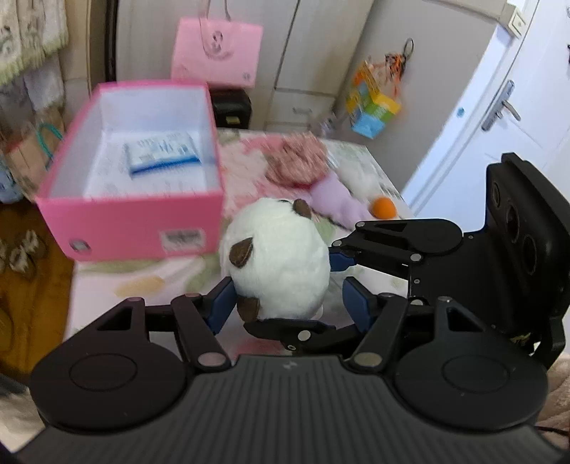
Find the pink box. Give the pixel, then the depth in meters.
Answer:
[131, 217], 0.229 meters

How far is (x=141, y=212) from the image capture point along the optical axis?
228mm

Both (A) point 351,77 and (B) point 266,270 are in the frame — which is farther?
(A) point 351,77

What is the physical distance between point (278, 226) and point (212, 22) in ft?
3.166

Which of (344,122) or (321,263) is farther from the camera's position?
(344,122)

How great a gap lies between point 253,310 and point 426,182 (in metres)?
0.931

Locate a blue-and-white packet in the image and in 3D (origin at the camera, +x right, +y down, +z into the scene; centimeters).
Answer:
(161, 155), at (-20.3, -10.4, 38.6)

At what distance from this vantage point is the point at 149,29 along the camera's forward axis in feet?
2.309

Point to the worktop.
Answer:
(245,167)

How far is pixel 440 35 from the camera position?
631mm

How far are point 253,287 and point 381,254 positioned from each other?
0.311 feet

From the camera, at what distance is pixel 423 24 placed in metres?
0.685

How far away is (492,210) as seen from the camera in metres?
0.144

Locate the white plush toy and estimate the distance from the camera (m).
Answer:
[275, 258], 0.142 m

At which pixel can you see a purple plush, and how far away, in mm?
(336, 199), 416 mm

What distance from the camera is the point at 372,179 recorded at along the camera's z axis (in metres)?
0.473

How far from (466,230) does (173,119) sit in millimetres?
1442

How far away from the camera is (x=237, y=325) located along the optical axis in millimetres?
275

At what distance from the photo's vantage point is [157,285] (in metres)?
0.276

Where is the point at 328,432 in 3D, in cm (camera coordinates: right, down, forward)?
(0.8, 4.0, 3.8)

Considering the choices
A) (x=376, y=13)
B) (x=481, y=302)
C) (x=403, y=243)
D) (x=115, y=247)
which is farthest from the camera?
(x=376, y=13)

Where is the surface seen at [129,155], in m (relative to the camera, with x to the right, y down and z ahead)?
(-0.264, -0.107, 0.378)

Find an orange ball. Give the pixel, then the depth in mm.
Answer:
(382,207), 449 mm
